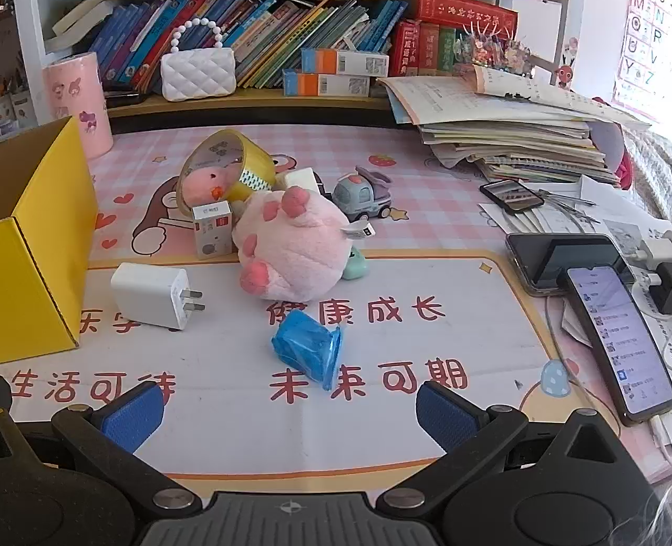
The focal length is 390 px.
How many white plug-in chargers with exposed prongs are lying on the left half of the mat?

One charger

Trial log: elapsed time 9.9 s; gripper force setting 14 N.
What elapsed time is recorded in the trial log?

The recorded elapsed time is 9.9 s.

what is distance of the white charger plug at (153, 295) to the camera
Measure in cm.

24.5 cm

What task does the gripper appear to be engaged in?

The gripper appears to be positioned to pick up or sort small items on the desk.

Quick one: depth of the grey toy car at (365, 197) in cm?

37.8 cm

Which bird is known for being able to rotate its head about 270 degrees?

The owl

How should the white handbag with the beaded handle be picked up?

Gently, by its beaded handle

